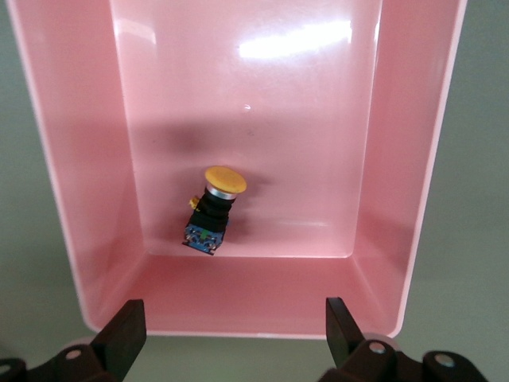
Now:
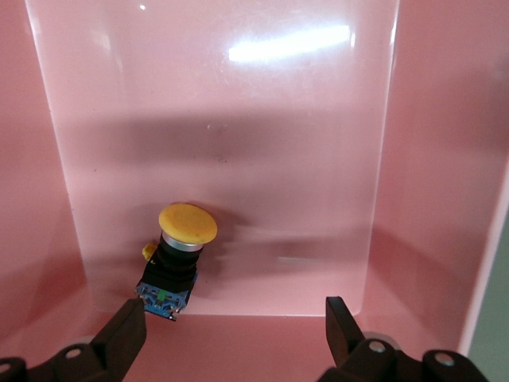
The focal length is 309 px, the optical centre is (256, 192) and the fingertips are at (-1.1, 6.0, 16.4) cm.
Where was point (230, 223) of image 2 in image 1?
[254, 182]
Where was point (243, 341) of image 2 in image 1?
[263, 273]
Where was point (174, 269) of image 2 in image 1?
[214, 214]
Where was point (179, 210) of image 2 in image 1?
[218, 170]
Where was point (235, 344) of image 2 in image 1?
[258, 274]
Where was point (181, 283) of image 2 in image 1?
[219, 225]
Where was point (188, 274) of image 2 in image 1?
[224, 219]
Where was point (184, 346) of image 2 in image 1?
[220, 275]
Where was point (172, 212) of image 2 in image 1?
[215, 171]
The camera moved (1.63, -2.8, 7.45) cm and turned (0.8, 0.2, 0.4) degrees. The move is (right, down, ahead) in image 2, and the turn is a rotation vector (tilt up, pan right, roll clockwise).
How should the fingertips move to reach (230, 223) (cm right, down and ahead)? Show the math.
In image 1: (254, 182)
Lens distortion: small
With the camera's turn undone = (254, 182) rotated by (-0.8, -0.2, -0.4) degrees = (253, 186)
Shift in y = 186 - 223 = -37 px
Pixels from centre = 186 - 192 = -6 px
Depth = (focal length · move down - pixels from centre · move ahead) / shift = (309 · (-2.8) - (-6) · 7.45) / (-37) = (-865.2 - (-44.7)) / (-37) = -820.5 / (-37) = 22.2 cm
Right of the camera = (x - centre x) · depth / focal length = (230 - 256) · 22.2 / 309 = -1.9 cm
Down from the camera = (y - centre y) · depth / focal length = (223 - 192) · 22.2 / 309 = 2.2 cm
Offset = (right, down, depth) - fingertips = (-1.9, 2.2, 22.2) - (-1.1, 6.0, 16.4) = (-0.8, -3.8, 5.8) cm
Between the fingers? no
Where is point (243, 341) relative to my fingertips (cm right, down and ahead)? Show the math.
In image 1: (263, 273)
Lens distortion: small
With the camera's turn undone = (263, 273) rotated by (-0.8, -0.2, -0.4) degrees = (263, 278)
Shift in y = 278 - 341 = -63 px
Pixels from centre = 278 - 192 = 86 px
Depth = (focal length · move down - pixels from centre · move ahead) / shift = (309 · (-2.8) - 86 · 7.45) / (-63) = (-865.2 - 640.7) / (-63) = -1505.9 / (-63) = 23.9 cm
Right of the camera = (x - centre x) · depth / focal length = (243 - 256) · 23.9 / 309 = -1.0 cm
Down from the camera = (y - centre y) · depth / focal length = (341 - 192) · 23.9 / 309 = 11.5 cm
Offset = (right, down, depth) - fingertips = (-1.0, 11.5, 23.9) - (-1.1, 6.0, 16.4) = (0.1, 5.5, 7.5) cm
Between the fingers? no
